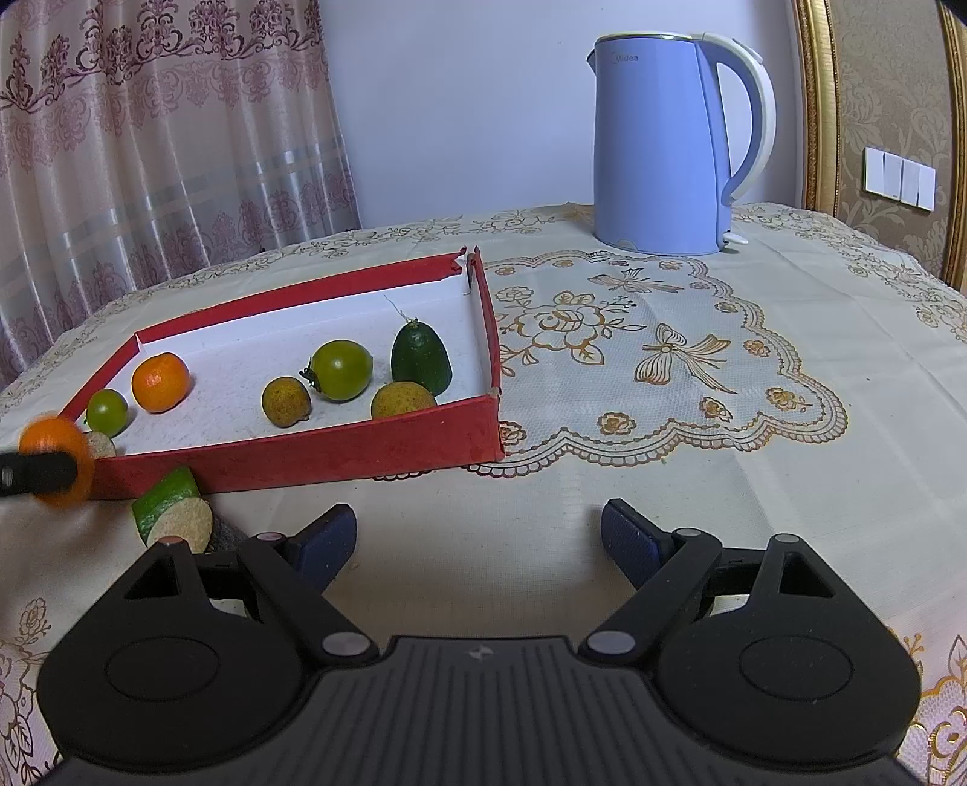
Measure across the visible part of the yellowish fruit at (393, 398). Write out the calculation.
Actual size ≈ 2.6 cm
Endpoints: (372, 403), (428, 391)
Size in pixels = sqrt((428 - 372)^2 + (403 - 391)^2) = 57 px
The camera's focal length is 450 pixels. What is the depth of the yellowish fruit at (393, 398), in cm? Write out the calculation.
Depth = focal length * actual size / size in pixels = 450 * 2.6 / 57 = 20.5 cm
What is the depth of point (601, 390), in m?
0.227
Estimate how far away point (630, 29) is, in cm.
68.2
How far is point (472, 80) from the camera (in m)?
0.897
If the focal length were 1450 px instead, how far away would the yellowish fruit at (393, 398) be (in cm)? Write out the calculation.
Depth = focal length * actual size / size in pixels = 1450 * 2.6 / 57 = 66.1 cm
